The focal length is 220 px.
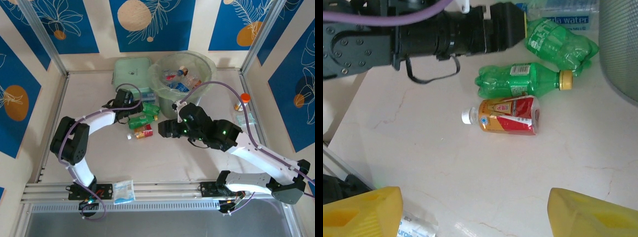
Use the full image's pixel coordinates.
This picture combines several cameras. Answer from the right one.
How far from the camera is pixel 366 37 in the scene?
0.676 ft

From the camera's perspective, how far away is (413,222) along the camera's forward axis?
39.8cm

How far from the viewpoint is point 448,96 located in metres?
0.474

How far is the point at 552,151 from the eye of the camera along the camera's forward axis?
0.349 metres

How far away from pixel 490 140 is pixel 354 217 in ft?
1.112

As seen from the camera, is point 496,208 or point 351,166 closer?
point 496,208

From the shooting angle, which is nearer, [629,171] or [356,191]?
[629,171]

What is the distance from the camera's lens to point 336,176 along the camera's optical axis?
543mm

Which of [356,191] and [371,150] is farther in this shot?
[371,150]

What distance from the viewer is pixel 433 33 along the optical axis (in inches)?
9.95

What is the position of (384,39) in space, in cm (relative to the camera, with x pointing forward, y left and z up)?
(21.7, 9.8, 8.1)

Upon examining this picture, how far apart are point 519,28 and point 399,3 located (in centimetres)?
16.1

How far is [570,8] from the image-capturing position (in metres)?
0.357

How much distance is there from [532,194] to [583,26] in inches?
11.49

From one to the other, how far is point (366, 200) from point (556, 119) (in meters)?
0.334

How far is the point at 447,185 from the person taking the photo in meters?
0.405

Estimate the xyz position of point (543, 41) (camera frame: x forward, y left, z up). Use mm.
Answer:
(355, -103, 125)
